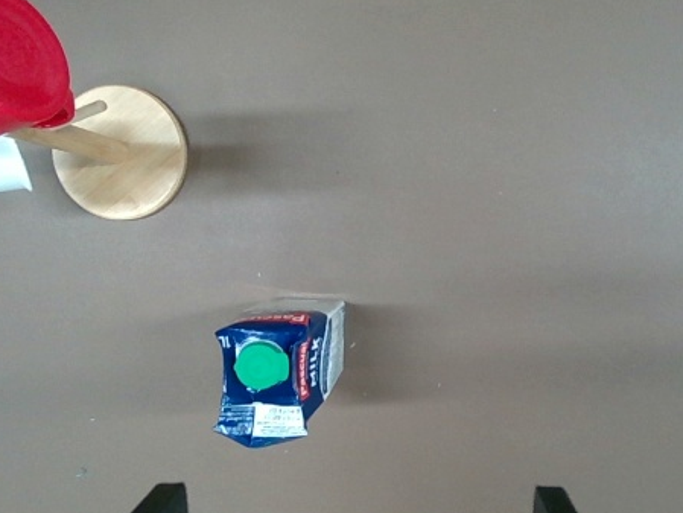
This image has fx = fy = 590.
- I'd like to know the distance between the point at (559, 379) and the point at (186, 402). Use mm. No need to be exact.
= 376
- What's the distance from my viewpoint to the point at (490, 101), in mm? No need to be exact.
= 562
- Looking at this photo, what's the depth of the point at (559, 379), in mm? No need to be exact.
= 567
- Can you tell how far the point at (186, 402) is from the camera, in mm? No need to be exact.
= 602
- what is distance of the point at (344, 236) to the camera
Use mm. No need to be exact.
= 580
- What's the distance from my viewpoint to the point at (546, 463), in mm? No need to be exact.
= 572
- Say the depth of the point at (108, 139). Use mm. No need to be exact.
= 546
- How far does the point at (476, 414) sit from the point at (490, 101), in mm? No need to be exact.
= 308
